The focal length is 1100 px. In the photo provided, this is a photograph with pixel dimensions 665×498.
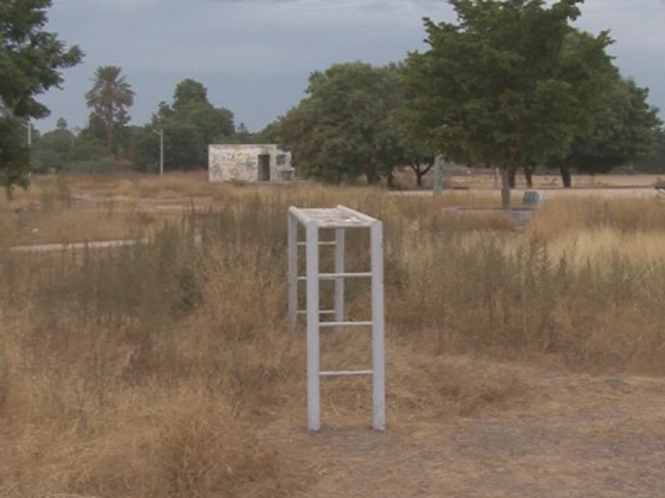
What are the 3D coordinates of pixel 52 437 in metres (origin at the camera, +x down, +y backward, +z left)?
(0.92, -5.41, 1.36)

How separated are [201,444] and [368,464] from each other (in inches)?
37.7

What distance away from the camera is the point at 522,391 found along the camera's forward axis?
23.6ft

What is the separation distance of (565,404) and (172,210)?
84.2 ft

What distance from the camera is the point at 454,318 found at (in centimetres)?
909

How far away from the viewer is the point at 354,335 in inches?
357

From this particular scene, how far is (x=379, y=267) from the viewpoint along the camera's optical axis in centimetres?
629

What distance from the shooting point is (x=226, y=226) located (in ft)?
38.5

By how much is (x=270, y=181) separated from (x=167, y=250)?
195 feet

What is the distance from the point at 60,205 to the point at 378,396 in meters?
21.4

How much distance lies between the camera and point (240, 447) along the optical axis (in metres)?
5.40

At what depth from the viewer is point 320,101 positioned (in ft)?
183

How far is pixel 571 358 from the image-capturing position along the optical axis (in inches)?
324

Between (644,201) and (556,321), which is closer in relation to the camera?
(556,321)

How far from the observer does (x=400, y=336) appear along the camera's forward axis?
9.19 metres

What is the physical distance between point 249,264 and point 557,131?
57.7 ft

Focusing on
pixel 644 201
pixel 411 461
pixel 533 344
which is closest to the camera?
pixel 411 461

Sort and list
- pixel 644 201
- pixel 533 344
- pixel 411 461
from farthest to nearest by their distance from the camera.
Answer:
pixel 644 201
pixel 533 344
pixel 411 461

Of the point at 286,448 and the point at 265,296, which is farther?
the point at 265,296

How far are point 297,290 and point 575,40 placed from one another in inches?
806

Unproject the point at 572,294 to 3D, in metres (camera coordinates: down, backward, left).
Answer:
(0.39, -9.18, -2.03)

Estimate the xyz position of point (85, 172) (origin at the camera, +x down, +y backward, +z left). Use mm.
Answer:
(-5368, -78093, 17337)
